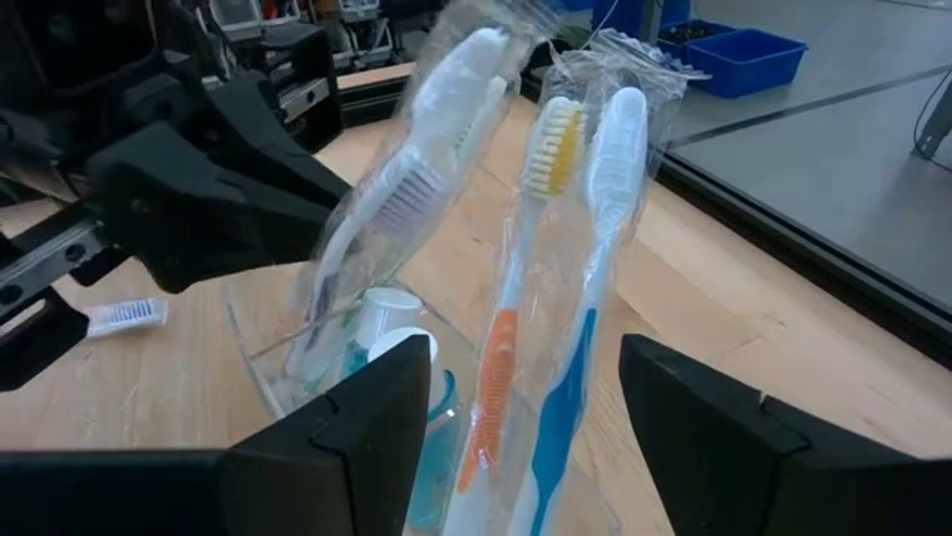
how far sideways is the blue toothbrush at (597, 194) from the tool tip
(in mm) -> 19 millimetres to the right
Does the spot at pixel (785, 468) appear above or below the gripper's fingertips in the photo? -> below
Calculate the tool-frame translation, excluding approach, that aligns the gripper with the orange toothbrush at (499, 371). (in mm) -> 4 millimetres to the left, 27 millimetres down
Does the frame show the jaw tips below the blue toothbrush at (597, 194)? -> yes
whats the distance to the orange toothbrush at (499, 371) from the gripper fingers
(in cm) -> ~4.4 centimetres
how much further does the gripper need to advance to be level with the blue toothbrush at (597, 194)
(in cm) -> ~2.2 centimetres
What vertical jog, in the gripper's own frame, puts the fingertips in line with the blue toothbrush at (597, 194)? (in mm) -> 31 millimetres up
